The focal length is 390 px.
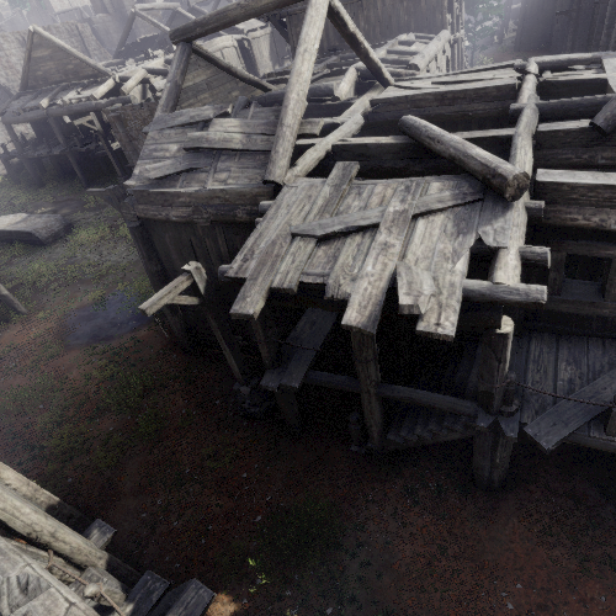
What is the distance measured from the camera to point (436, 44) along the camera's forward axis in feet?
57.4

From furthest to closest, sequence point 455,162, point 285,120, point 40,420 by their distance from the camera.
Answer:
1. point 40,420
2. point 285,120
3. point 455,162

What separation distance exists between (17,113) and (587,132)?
109 feet

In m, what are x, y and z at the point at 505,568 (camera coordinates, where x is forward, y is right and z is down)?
(6.80, 3.70, 4.86)

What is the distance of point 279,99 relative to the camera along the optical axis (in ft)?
47.0

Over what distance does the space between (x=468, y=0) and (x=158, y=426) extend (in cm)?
4163

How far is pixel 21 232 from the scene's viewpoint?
23.3 m

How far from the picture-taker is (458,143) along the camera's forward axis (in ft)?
23.6

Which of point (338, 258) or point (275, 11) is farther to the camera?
point (275, 11)

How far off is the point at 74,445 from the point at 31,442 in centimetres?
151

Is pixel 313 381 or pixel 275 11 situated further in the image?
pixel 275 11

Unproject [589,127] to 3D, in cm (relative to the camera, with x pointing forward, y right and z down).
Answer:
(745, 554, -352)

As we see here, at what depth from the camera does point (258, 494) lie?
922 centimetres

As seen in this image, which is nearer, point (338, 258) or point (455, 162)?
point (338, 258)

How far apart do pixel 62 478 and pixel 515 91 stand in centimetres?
1620

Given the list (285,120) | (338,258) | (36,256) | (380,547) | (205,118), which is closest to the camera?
(338,258)

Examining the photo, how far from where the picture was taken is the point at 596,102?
845 centimetres

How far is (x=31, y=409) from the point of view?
13054 millimetres

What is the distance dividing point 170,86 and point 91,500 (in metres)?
11.4

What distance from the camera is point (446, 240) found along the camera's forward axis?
234 inches

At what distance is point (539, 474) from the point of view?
789 centimetres

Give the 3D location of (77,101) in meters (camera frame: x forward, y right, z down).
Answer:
(26.65, -14.19, -12.75)

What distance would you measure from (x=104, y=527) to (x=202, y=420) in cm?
407
